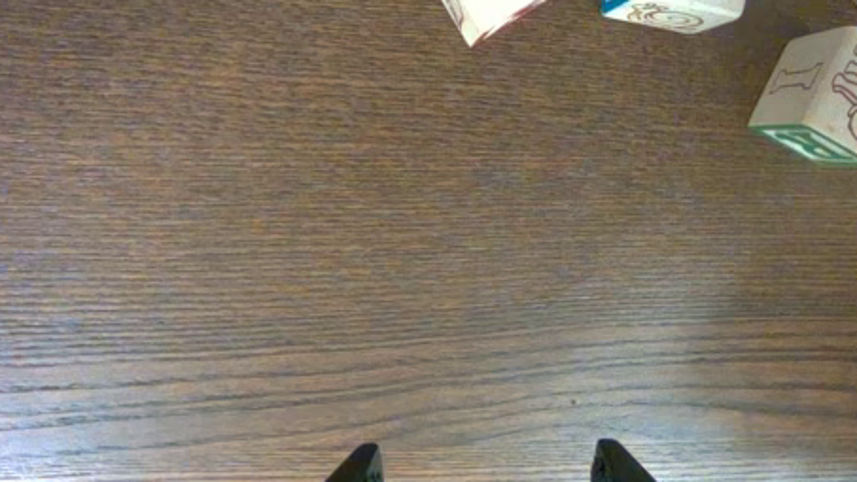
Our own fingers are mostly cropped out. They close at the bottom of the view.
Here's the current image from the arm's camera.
How far does the hand need to go straight ahead to be even with the pale block at x=842, y=87 in centimeters?
=> ~10.7 centimeters
How far is the pale block at x=842, y=87 displaced vertically from the end effector's aim, in the end effector frame in centimeters?
=> Up 3.9 centimeters
Is the pale block at x=842, y=87 left or right of the gripper, and by how much in centimeters?
=> Right 10.0 centimeters
